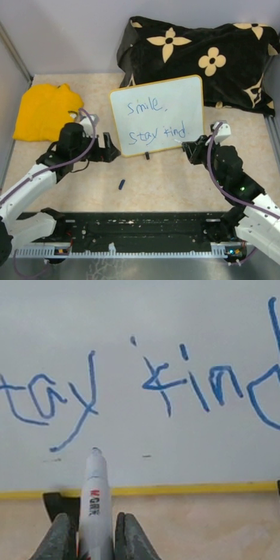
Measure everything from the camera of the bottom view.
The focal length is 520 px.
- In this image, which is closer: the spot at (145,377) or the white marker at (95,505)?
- The white marker at (95,505).
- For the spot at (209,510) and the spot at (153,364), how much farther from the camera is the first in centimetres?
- by 4.9 cm
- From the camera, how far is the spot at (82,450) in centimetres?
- About 33.5 cm.
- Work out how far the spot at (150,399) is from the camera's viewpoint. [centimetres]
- Estimated at 30.3 cm.
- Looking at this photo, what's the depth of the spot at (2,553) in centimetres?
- It's about 38.3 cm away.
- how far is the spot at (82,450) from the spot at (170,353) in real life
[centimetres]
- ~9.2 cm
